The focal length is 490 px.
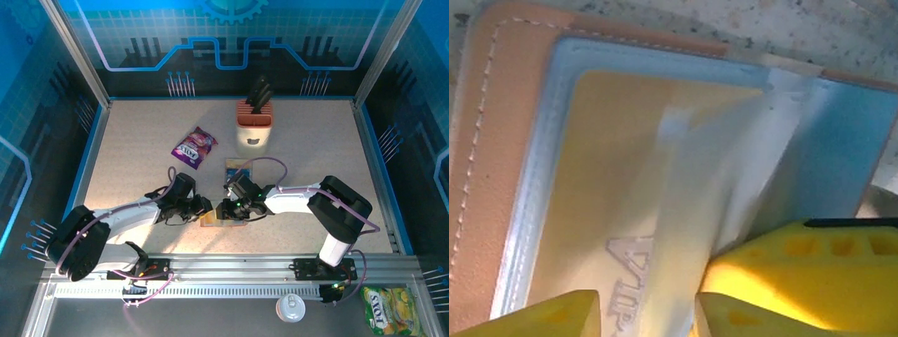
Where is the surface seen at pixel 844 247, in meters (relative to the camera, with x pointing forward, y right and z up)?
(0.148, 0.050, -0.023)

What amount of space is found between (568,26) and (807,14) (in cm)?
7.7

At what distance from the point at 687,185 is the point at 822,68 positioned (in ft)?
0.200

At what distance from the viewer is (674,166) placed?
0.367 ft

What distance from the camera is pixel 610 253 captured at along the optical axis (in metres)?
0.109

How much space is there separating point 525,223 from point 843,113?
10.9 cm

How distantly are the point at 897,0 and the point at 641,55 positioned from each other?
101mm

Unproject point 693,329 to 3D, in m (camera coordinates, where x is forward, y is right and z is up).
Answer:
(0.151, 0.006, -0.049)

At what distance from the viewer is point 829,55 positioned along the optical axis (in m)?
0.148

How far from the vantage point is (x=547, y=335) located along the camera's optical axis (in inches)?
2.85

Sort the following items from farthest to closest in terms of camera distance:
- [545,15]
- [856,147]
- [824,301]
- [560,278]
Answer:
1. [856,147]
2. [824,301]
3. [560,278]
4. [545,15]

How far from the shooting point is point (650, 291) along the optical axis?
12.5 cm

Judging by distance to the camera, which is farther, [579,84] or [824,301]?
[824,301]

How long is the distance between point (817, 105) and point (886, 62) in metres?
0.045

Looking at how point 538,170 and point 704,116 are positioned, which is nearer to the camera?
point 538,170

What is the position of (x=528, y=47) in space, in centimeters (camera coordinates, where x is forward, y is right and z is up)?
(7.8, -2.4, 2.0)

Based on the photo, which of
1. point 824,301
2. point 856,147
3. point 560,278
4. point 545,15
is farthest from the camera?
point 856,147

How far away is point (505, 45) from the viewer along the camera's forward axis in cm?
7.6

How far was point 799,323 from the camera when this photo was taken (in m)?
0.078

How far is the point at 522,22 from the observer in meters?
0.076

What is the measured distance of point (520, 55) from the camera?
78 millimetres

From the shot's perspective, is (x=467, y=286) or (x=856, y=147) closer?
(x=467, y=286)

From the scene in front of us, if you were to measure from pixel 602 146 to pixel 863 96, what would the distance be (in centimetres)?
10.1
